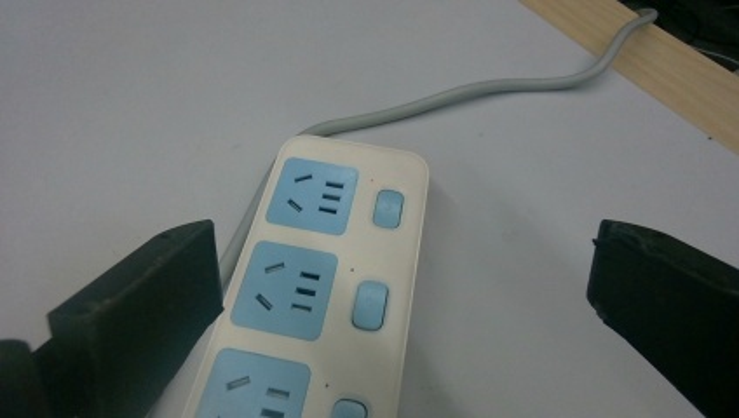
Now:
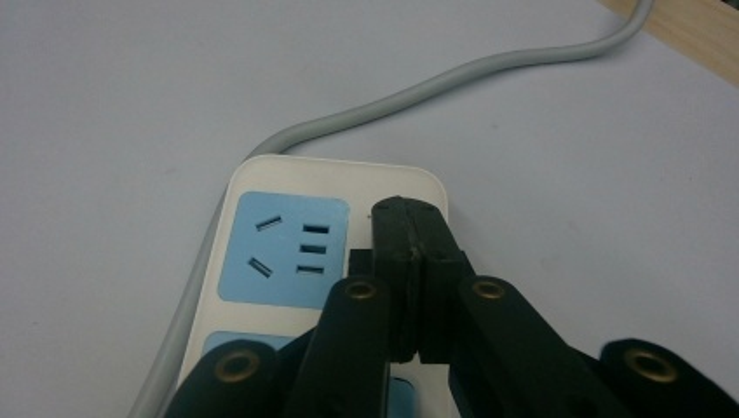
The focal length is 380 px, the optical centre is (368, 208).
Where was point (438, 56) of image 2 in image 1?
[443, 79]
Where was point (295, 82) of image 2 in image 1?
[332, 90]
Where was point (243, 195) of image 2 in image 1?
[287, 160]
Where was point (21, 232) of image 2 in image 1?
[132, 177]
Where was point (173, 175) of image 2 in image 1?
[237, 148]
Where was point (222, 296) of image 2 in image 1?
[268, 220]
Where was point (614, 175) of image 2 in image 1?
[570, 178]
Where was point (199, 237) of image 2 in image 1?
[252, 192]
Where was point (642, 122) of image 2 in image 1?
[600, 141]
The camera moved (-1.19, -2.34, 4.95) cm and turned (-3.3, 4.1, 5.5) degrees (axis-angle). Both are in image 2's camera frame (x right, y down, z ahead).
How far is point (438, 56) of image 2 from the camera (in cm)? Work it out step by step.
Same point in image 1: (443, 79)
Lens distortion: small
Without the rotation = (443, 79) rotated by (3.3, -4.1, -5.5) degrees = (403, 50)
Shift in x = 403 − 438 = -35 px
Pixels from centre = 403 − 368 = 35 px
Depth = (focal length × move right − pixels from centre × move ahead) / shift = (380 × (-1.19) − 35 × 4.95) / (-35) = (-452.2 − 173.25) / (-35) = -625.45 / (-35) = 17.9 cm
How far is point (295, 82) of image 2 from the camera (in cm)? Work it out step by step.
Same point in image 1: (332, 90)
Lens distortion: small
Without the rotation = (332, 90) rotated by (3.3, -4.1, -5.5) degrees = (291, 70)
Shift in y = 70 − 82 = -12 px
Pixels from centre = 70 − 208 = -138 px
Depth = (focal length × move down − pixels from centre × move ahead) / shift = (380 × (-2.34) − (-138) × 4.95) / (-12) = (-889.2 − (-683.1)) / (-12) = -206.1 / (-12) = 17.2 cm
